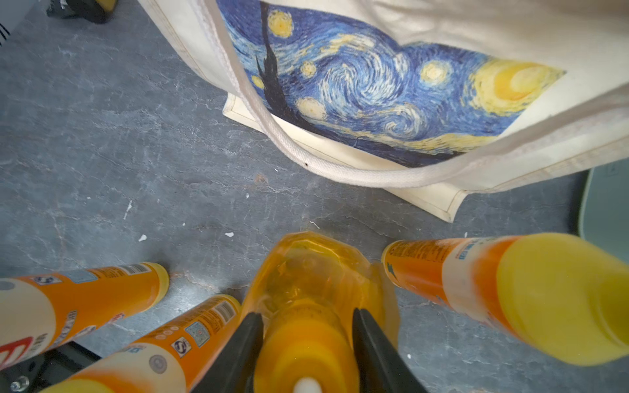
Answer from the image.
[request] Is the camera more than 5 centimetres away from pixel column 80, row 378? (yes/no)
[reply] yes
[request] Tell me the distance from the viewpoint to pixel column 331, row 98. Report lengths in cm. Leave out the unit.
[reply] 18.0
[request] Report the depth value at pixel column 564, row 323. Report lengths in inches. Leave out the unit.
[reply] 3.6
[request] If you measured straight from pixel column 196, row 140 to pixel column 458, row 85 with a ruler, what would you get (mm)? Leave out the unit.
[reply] 319
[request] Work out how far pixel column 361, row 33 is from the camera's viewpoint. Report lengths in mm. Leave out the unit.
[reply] 132
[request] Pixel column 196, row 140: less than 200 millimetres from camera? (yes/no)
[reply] no
